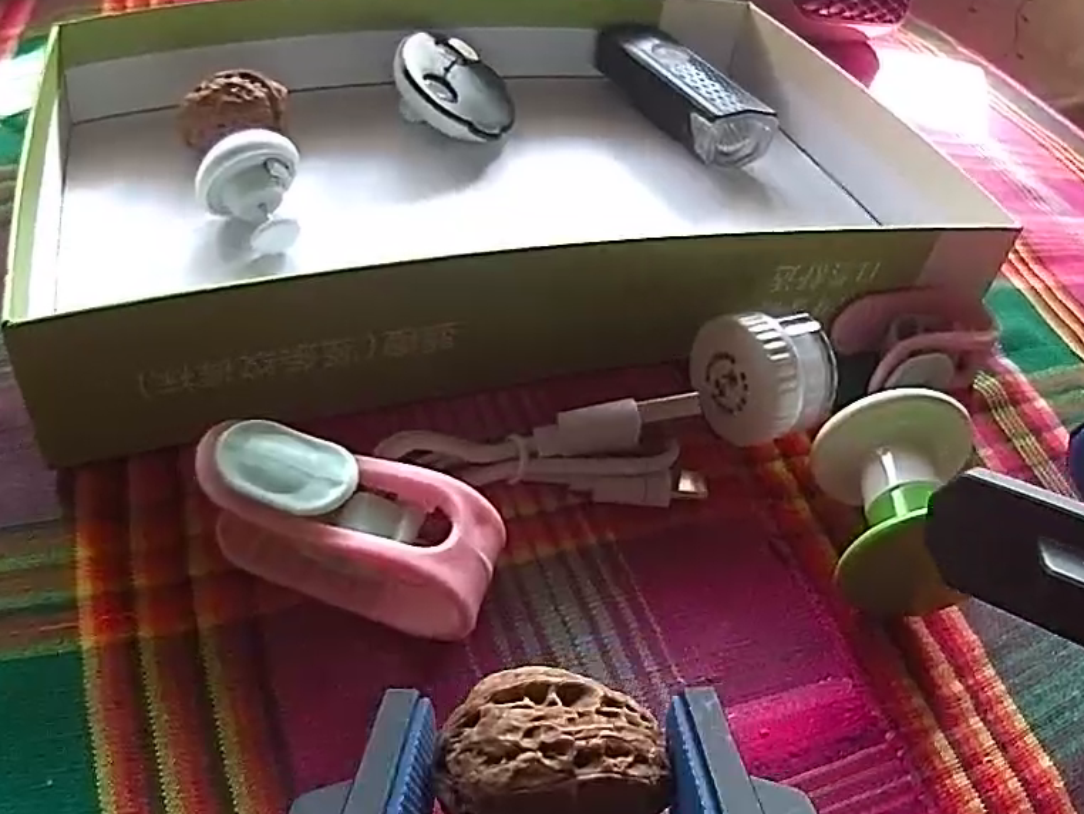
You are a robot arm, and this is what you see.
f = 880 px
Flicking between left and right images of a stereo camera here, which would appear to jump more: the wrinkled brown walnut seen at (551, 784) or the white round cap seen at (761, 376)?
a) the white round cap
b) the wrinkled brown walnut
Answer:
b
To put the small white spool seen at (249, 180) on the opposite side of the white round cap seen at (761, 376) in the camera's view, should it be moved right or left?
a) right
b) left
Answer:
a
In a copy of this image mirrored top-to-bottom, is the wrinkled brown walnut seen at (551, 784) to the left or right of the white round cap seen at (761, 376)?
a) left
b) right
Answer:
a
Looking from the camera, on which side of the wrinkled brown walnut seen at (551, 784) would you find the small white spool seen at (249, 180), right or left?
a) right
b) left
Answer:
b
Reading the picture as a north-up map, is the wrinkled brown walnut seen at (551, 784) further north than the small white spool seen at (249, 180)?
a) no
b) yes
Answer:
a
